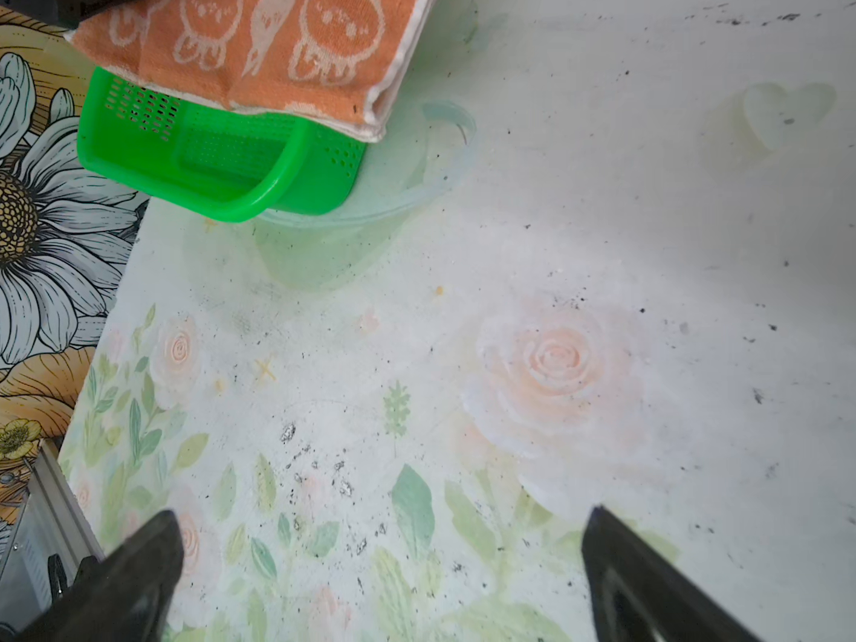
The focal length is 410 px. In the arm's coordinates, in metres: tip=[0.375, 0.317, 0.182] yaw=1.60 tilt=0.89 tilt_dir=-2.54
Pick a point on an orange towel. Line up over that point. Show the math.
Orange towel: pixel (281, 13)
Where the gripper would land: (542, 457)
Error right in the picture ≈ -0.110 m
Error up in the picture ≈ 0.254 m
Picture right, in the arm's axes = (cos(yaw), sin(yaw)) = (cos(1.60), sin(1.60)) = (-0.029, 1.000)
Picture up, in the arm's axes = (-sin(yaw), cos(yaw)) = (-1.000, -0.029)
Move = error right × picture right + error up × picture up = -0.110 × (-0.029, 1.000) + 0.254 × (-1.000, -0.029) = (-0.251, -0.117) m
Goal = tip + move = (0.375, 0.317) + (-0.251, -0.117) = (0.124, 0.200) m
Distance to move = √((-0.251)² + (-0.117)²) = 0.277 m
Lined up already (within 0.02 m)? 0.277 ≥ 0.02, so no
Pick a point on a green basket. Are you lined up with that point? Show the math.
Green basket: pixel (225, 164)
Where the gripper would land: (542, 457)
Error right in the picture ≈ -0.305 m
Error up in the picture ≈ 0.270 m
Picture right, in the arm's axes = (cos(yaw), sin(yaw)) = (cos(1.60), sin(1.60)) = (-0.029, 1.000)
Picture up, in the arm's axes = (-sin(yaw), cos(yaw)) = (-1.000, -0.029)
Move = error right × picture right + error up × picture up = -0.305 × (-0.029, 1.000) + 0.270 × (-1.000, -0.029) = (-0.261, -0.313) m
Goal = tip + move = (0.375, 0.317) + (-0.261, -0.313) = (0.114, 0.004) m
Distance to move = √((-0.261)² + (-0.313)²) = 0.408 m
Lined up (within 0.02 m)? 0.408 ≥ 0.02, so no
